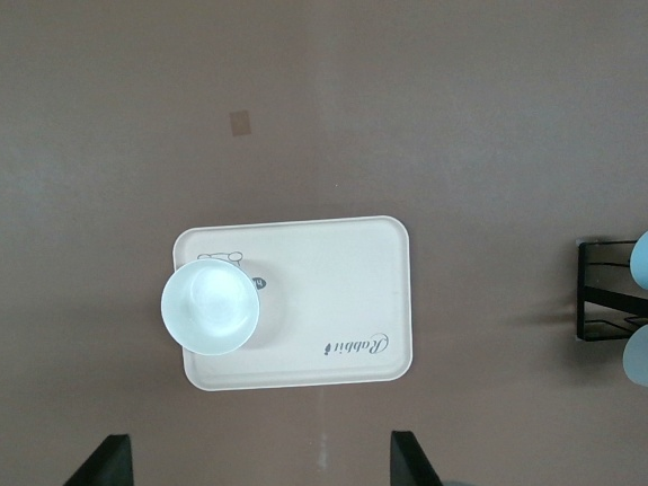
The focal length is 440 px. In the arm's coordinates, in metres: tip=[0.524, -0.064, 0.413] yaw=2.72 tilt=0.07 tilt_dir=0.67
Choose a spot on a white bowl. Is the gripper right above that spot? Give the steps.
White bowl: at (211, 301)
Going straight down, the gripper lands at: (293, 276)
Error right in the picture: about -0.106 m
Error up in the picture: about -0.030 m
Picture right, in the arm's axes = (cos(yaw), sin(yaw)) = (cos(2.72), sin(2.72)) = (-0.912, 0.409)
Picture up, in the arm's axes = (-sin(yaw), cos(yaw)) = (-0.409, -0.912)
Move = error right * picture right + error up * picture up = -0.106 * (-0.912, 0.409) + (-0.030) * (-0.409, -0.912) = (0.109, -0.016) m
Target = tip + move = (0.524, -0.064) + (0.109, -0.016) = (0.633, -0.080) m
Length of the move = sqrt(0.109^2 + (-0.016)^2) = 0.110 m
Lined up (within 0.02 m)? 0.110 >= 0.02, so no
